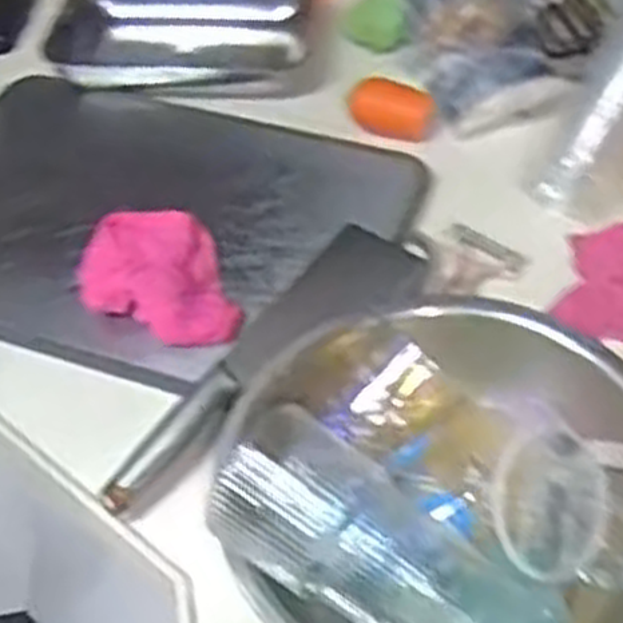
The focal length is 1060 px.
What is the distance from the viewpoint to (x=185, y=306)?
2.611 feet

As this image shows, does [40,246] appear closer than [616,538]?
No

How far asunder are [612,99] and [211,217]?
1.153 feet

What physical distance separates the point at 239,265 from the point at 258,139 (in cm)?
17.3

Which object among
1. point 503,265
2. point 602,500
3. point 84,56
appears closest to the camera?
point 602,500

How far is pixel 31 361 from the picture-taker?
2.694ft

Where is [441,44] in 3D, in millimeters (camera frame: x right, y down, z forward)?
(124, -255, 1001)

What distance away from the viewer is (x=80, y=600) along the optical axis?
4.944ft

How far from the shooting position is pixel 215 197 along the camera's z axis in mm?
912

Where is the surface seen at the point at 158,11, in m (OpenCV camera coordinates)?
(-0.159, -0.312, 1.083)

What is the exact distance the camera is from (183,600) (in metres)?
0.686

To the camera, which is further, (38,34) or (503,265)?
(38,34)

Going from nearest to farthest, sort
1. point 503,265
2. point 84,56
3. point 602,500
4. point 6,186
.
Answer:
point 602,500 < point 503,265 < point 6,186 < point 84,56

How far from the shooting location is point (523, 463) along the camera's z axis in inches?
22.34

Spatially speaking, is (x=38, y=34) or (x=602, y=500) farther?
(x=38, y=34)

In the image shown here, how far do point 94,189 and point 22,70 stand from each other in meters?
0.268

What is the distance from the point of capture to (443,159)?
0.969m

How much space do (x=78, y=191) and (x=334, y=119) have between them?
251 millimetres

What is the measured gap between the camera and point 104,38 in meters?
1.078

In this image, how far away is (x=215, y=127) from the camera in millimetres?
1000

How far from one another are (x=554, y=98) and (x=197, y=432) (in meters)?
0.462

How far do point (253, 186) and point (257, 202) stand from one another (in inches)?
0.83

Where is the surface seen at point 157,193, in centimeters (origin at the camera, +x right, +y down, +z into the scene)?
(-13.5, -10.4, 91.5)
